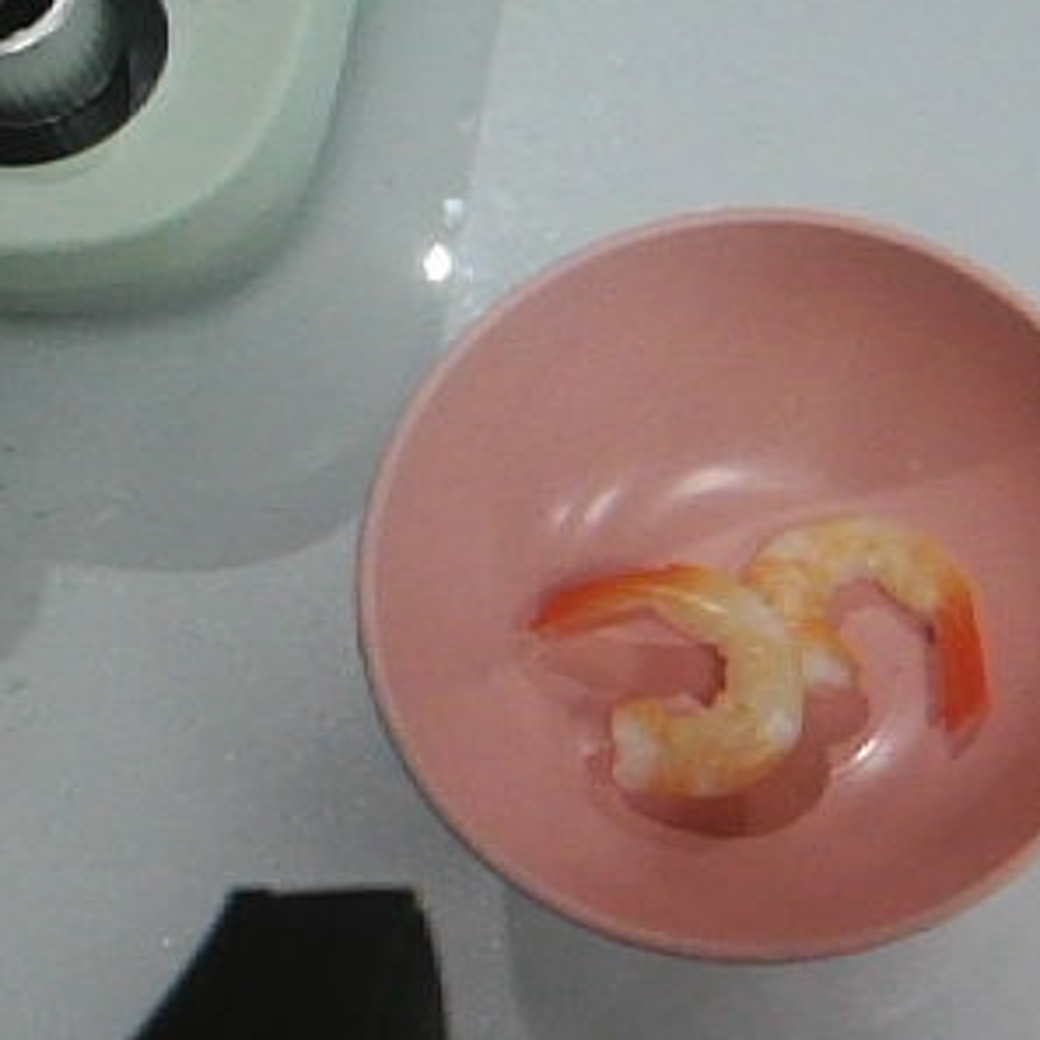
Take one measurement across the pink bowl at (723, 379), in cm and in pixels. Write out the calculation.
Real span: about 13.5 cm
Opposite edges: (513, 878), (1003, 289)
Span in the image = sqrt((1003 - 513)^2 + (878 - 289)^2) = 766 px
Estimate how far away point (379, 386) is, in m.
0.373
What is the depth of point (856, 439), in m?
0.344
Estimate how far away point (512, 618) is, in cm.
33.1
